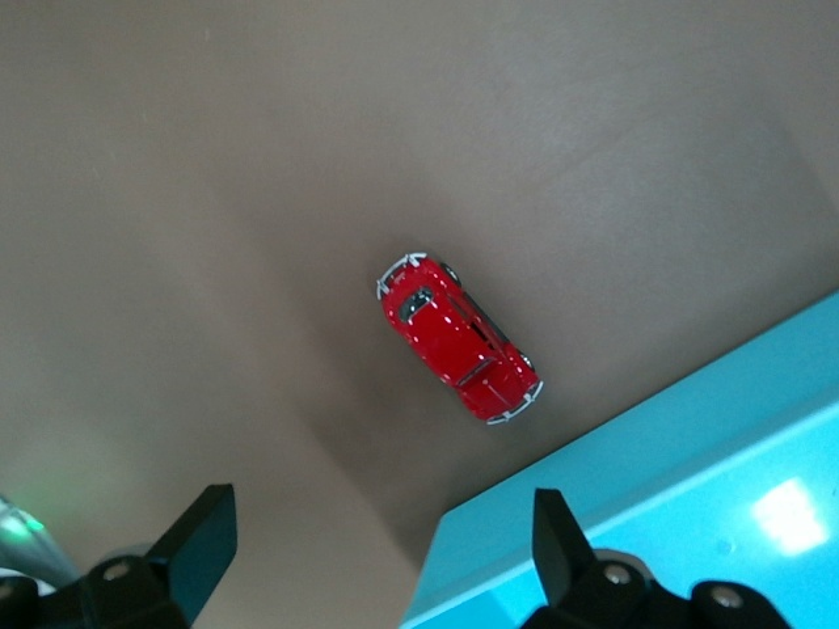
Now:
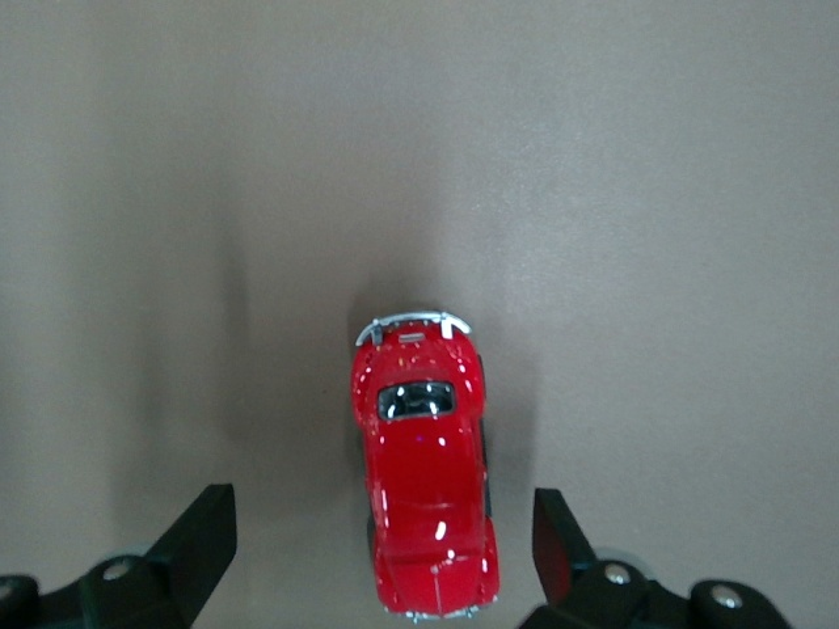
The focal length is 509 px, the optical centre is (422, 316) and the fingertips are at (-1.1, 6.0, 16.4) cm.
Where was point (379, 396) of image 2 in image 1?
[401, 316]
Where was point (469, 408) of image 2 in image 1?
[446, 293]
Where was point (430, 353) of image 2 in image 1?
[412, 278]
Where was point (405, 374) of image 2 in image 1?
[403, 296]
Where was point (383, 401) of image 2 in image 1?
[401, 315]
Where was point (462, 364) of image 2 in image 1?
[433, 274]
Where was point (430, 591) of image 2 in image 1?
[494, 396]
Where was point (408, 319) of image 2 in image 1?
[394, 269]
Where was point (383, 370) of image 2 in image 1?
[395, 302]
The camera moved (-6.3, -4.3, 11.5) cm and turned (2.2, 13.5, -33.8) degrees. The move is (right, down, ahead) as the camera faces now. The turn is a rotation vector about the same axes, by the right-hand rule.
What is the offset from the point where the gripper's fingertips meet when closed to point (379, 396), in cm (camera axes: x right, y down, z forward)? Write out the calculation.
Match in image 1: (401, 316)
Lens distortion: small
With the camera's turn undone = (401, 316) rotated by (-2.2, -13.5, 33.8) degrees = (282, 287)
Parallax in y = 287 - 396 = -109 px
Pixels from centre = 287 - 316 = -29 px
Depth = (focal length * move down - pixels from centre * move ahead) / parallax = (509 * (-4.3) - (-29) * 11.5) / (-109) = (-2188.7 - (-333.5)) / (-109) = -1855.2 / (-109) = 17.0 cm
Right of the camera = (x - centre x) * depth / focal length = (379 - 422) * 17.0 / 509 = -1.4 cm
Down from the camera = (y - centre y) * depth / focal length = (396 - 316) * 17.0 / 509 = 2.7 cm
From the fingertips = (right, down, depth) - fingertips = (-1.4, 2.7, 17.0) - (-1.1, 6.0, 16.4) = (-0.3, -3.3, 0.6) cm
Would closing now pinch that exact spot? no
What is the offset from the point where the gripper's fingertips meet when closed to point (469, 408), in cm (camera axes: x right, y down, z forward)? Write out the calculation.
Match in image 1: (446, 293)
Lens distortion: small
With the camera's turn undone = (446, 293) rotated by (-2.2, -13.5, 33.8) degrees = (335, 294)
Parallax in x = 335 - 469 = -134 px
Pixels from centre = 335 - 422 = -87 px
Depth = (focal length * move right - pixels from centre * move ahead) / parallax = (509 * (-6.3) - (-87) * 11.5) / (-134) = (-3206.7 - (-1000.5)) / (-134) = -2206.2 / (-134) = 16.5 cm
Right of the camera = (x - centre x) * depth / focal length = (469 - 422) * 16.5 / 509 = 1.5 cm
Down from the camera = (y - centre y) * depth / focal length = (408 - 316) * 16.5 / 509 = 3.0 cm
From the fingertips = (right, down, depth) - fingertips = (1.5, 3.0, 16.5) - (-1.1, 6.0, 16.4) = (2.6, -3.0, 0.1) cm
Would closing now pinch that exact spot? no
